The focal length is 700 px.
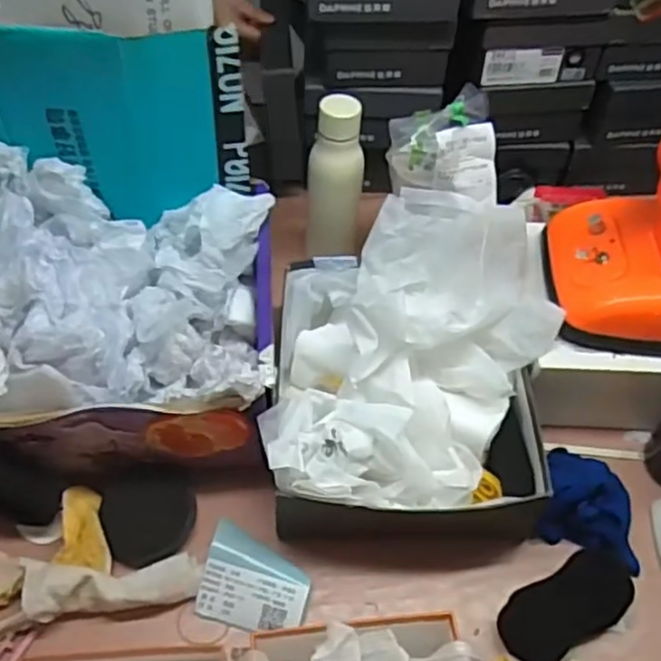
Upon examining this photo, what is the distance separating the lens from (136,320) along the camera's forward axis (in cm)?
70.3

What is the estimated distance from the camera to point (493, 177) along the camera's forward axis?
0.783 m

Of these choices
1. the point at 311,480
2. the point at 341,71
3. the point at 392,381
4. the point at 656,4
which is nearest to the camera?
the point at 656,4

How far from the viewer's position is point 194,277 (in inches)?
28.74

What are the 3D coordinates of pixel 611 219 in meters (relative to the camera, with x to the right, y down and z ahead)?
(0.300, -0.118, 0.750)

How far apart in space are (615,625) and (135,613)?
44.3cm

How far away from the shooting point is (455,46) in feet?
2.815

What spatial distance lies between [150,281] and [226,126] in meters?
0.185

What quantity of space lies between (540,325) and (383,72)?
0.388 metres

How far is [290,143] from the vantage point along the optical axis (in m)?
0.956

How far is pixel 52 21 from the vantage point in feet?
2.145

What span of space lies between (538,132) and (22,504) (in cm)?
78.9

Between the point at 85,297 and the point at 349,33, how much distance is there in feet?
1.440

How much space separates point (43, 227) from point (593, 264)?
57.5cm

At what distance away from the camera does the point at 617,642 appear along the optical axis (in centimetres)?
64.6

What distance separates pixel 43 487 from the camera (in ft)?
2.262

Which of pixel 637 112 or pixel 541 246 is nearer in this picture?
pixel 541 246

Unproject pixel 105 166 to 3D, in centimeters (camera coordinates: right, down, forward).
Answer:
(-24.3, -17.8, 75.9)

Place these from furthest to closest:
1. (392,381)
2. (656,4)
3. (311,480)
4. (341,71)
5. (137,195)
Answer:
(341,71) > (137,195) > (392,381) > (311,480) > (656,4)

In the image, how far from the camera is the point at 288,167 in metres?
0.971

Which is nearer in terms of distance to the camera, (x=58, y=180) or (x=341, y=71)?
(x=58, y=180)

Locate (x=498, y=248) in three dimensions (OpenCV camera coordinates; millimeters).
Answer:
(182, -89, 760)

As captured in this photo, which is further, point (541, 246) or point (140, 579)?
point (541, 246)
